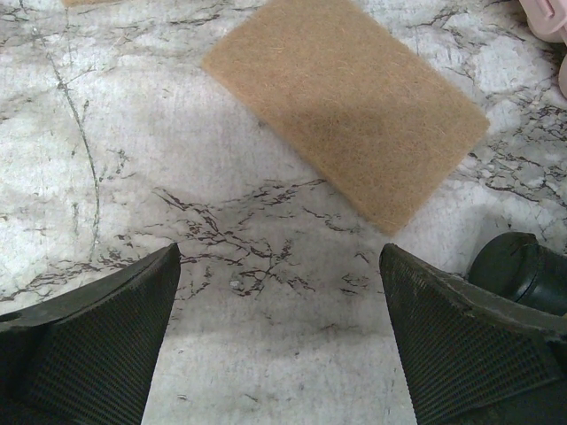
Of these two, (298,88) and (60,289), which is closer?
(60,289)

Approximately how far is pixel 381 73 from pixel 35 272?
216 mm

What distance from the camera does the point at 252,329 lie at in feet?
0.559

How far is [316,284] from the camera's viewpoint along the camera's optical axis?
0.585ft

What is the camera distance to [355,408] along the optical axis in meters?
0.165

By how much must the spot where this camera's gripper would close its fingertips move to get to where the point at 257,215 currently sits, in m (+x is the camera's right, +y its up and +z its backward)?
(-0.009, 0.017, -0.036)

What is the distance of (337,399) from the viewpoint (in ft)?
0.542

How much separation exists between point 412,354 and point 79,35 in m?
0.242

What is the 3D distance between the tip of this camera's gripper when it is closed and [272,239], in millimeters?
34

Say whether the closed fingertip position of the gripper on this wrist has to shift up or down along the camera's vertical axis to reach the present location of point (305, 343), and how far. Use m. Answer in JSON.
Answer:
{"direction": "down", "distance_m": 0.045}

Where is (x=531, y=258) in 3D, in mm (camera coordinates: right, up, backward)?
(109, -20, -152)

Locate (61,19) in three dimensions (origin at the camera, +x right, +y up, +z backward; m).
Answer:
(-0.134, 0.117, -0.206)

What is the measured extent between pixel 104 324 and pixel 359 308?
124mm

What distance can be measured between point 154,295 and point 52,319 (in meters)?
0.045

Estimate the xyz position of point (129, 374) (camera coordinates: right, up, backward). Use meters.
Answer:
(-0.046, -0.048, -0.102)

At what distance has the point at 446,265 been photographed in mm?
186

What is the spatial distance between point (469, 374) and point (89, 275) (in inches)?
6.57

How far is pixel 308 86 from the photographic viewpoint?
20.0cm

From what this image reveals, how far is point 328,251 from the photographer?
183mm

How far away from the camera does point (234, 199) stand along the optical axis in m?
0.186

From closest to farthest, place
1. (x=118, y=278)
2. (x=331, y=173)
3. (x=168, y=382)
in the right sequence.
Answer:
(x=118, y=278) < (x=168, y=382) < (x=331, y=173)

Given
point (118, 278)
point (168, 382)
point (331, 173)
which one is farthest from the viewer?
point (331, 173)

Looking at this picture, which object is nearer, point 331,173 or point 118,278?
point 118,278

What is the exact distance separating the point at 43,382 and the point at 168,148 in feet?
0.469

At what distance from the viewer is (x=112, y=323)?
3.65 inches

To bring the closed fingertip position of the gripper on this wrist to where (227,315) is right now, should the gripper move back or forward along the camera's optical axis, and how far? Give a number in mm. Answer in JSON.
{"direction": "forward", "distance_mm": 22}

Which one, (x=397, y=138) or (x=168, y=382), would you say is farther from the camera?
(x=397, y=138)
